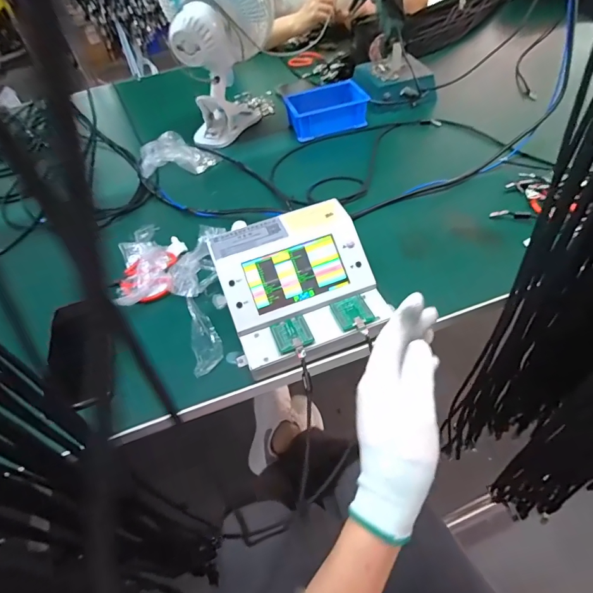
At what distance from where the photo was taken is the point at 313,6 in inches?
37.92

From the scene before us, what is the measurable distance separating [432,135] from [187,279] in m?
0.537

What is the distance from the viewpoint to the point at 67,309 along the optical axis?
526mm

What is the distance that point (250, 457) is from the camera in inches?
40.98

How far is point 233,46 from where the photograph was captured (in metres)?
0.723

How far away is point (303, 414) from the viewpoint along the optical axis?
1.033 m

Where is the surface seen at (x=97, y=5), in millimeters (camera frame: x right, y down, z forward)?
(-669, -977, 1354)

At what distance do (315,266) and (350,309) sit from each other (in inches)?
2.55

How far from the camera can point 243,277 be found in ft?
1.490

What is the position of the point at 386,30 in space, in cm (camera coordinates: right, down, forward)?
(17.2, -50.8, 77.0)

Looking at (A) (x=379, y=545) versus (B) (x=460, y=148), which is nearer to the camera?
(A) (x=379, y=545)

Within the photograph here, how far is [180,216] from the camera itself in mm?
637

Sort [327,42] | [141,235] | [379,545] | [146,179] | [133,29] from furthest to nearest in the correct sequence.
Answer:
[133,29] > [327,42] > [146,179] > [141,235] > [379,545]

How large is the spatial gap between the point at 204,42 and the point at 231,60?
0.287 ft

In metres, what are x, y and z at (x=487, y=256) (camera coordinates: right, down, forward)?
(0.244, -0.051, 0.515)

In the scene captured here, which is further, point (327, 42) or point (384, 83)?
point (327, 42)

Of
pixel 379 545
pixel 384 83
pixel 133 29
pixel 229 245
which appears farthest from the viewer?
pixel 133 29

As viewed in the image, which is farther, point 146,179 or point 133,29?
point 133,29

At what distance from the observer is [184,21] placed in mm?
636

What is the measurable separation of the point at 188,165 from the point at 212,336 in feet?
1.305

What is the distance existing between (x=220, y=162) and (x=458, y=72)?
26.82 inches

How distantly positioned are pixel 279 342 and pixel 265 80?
3.300ft

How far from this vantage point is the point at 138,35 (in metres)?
1.456
